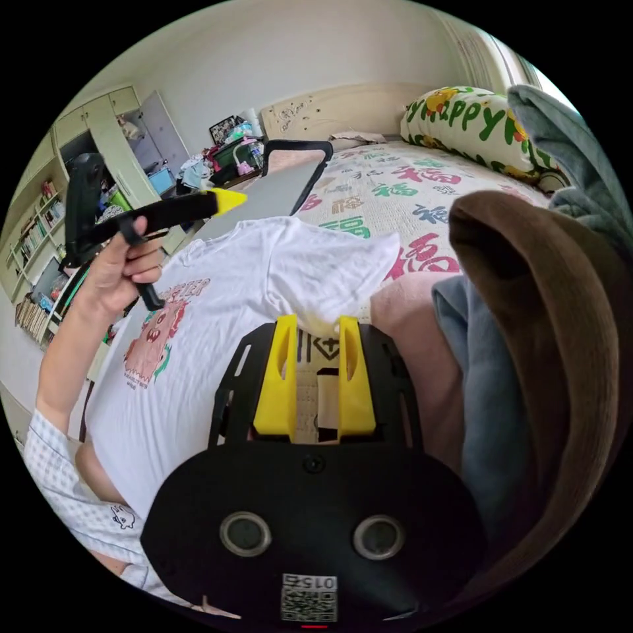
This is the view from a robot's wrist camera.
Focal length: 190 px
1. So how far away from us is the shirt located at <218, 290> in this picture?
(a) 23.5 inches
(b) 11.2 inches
b
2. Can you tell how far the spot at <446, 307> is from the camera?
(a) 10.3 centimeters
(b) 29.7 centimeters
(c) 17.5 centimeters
a
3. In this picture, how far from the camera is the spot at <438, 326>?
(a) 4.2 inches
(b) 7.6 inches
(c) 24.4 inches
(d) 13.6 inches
a
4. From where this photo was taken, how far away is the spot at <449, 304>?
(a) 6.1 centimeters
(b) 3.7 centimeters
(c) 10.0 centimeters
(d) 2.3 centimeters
c
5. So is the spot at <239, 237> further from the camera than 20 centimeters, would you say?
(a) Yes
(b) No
a
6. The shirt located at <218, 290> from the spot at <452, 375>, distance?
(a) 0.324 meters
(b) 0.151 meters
a
